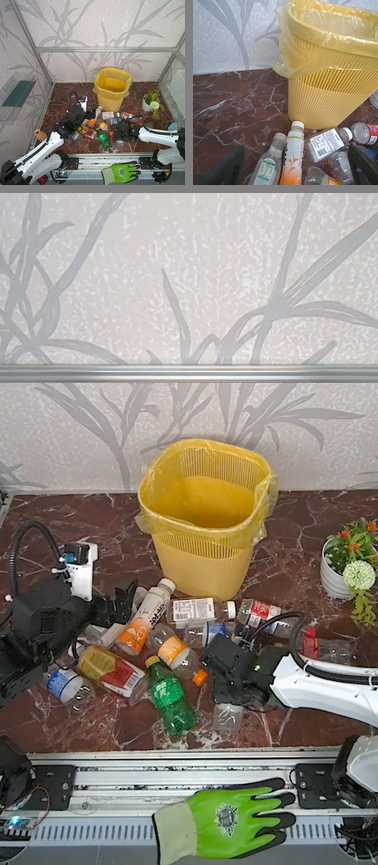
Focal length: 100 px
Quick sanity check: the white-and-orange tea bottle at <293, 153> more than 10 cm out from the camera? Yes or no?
Yes.
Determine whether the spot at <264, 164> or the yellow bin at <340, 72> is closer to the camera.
yellow bin at <340, 72>
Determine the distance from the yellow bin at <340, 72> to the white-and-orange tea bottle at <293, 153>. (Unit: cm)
21.2
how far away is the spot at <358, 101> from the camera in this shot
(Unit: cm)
22.6
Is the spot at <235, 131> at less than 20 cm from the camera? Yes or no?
No.
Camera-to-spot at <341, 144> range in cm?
29.0
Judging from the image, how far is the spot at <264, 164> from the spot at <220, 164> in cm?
20.0
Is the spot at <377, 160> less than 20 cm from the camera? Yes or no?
No.
